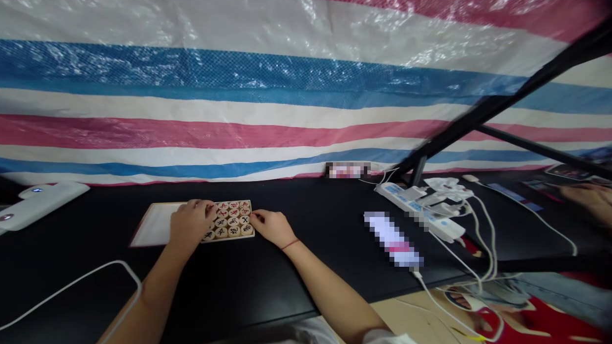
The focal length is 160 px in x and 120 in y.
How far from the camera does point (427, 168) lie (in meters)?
0.737

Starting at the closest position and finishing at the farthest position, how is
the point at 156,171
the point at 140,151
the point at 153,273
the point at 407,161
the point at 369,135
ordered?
the point at 153,273 < the point at 140,151 < the point at 156,171 < the point at 369,135 < the point at 407,161

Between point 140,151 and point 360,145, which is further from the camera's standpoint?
point 360,145

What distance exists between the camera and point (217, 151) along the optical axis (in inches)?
12.22

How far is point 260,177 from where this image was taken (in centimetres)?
45.6

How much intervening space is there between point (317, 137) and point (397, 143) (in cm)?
30.7

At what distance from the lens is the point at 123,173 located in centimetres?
29.6

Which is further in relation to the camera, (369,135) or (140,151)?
(369,135)

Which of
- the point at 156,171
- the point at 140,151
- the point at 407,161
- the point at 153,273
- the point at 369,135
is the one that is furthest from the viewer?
the point at 407,161

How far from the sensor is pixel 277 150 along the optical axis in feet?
1.216

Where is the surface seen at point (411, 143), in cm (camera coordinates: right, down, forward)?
(32.2, -11.8, 57.3)

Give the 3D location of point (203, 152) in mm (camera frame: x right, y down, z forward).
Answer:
(-223, -58, 300)

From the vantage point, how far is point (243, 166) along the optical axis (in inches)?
14.90

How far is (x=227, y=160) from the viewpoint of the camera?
0.336 metres

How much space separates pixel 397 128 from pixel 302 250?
472 mm

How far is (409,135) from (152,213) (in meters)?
0.756

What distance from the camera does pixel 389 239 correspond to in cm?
49.1

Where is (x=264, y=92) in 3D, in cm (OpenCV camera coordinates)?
(-6.4, -16.2, 22.7)

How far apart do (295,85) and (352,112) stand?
0.473ft

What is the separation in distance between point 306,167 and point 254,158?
22.6 centimetres

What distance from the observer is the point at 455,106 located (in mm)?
461

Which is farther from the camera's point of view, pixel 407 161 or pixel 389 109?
pixel 407 161

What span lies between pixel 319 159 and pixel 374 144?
0.176 meters
